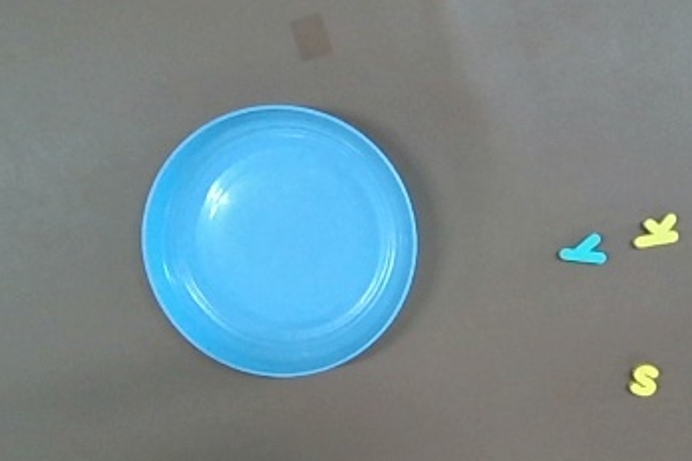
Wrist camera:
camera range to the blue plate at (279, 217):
57.6 cm
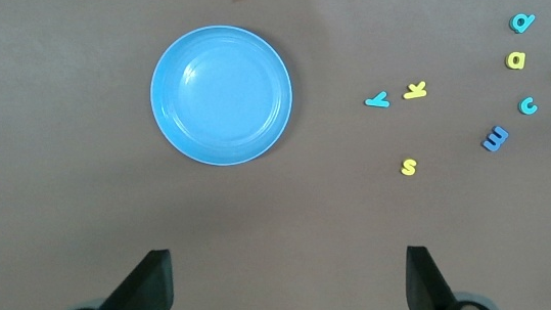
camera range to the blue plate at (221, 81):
57.5 cm
